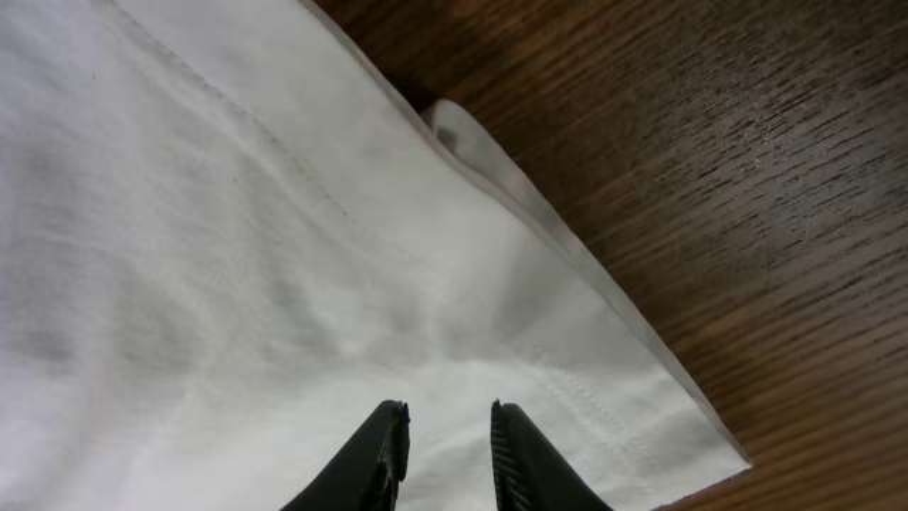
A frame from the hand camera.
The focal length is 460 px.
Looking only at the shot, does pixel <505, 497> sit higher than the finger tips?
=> No.
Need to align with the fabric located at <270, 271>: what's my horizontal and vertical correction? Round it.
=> Adjust 4 centimeters left and 2 centimeters up.
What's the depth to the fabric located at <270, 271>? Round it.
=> The camera is 11 centimeters from the fabric located at <270, 271>.
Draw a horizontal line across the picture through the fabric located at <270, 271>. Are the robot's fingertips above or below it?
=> The robot's fingertips appear below the fabric located at <270, 271> in the picture.
